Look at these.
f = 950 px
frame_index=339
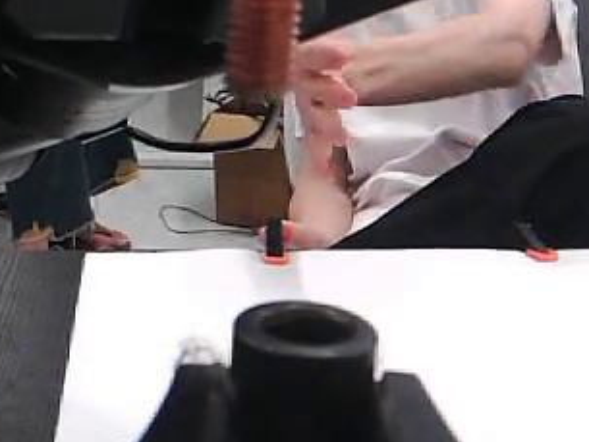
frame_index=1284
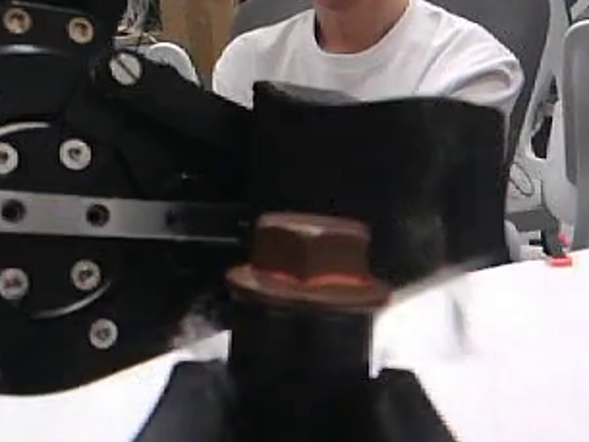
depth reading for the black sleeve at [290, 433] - 10.8 cm
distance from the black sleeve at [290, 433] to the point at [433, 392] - 47.9 cm
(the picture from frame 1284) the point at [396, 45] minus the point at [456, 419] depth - 44.9 cm
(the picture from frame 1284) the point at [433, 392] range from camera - 57.2 cm
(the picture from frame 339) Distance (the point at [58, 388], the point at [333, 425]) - 42.0 cm
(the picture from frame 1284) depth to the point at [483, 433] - 52.2 cm
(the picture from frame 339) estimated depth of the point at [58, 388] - 49.8 cm
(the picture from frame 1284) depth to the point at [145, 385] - 61.1 cm
